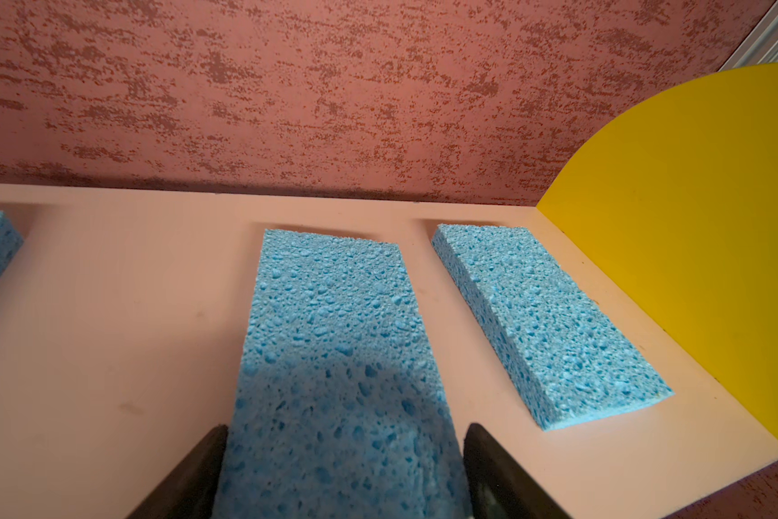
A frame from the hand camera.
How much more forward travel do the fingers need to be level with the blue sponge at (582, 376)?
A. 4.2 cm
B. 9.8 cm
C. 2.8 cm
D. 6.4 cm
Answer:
A.
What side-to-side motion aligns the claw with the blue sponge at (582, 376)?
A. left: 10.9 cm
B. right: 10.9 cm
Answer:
B.
